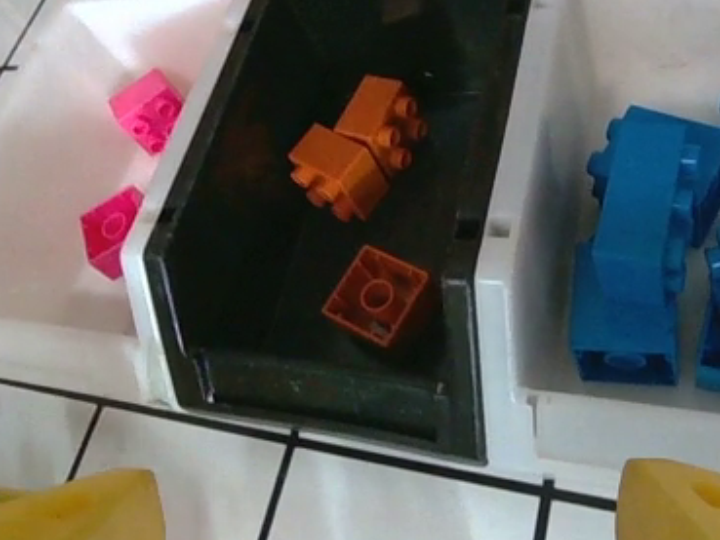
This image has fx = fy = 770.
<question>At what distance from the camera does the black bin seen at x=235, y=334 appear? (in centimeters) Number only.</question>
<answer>30.7</answer>
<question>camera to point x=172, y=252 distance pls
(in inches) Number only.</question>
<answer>10.7</answer>
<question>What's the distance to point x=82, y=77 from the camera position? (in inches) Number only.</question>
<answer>15.0</answer>
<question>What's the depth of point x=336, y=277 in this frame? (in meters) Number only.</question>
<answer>0.328</answer>
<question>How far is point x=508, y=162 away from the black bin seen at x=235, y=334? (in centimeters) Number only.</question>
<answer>13.4</answer>
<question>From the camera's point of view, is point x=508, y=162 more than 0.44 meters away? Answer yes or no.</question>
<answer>No.</answer>
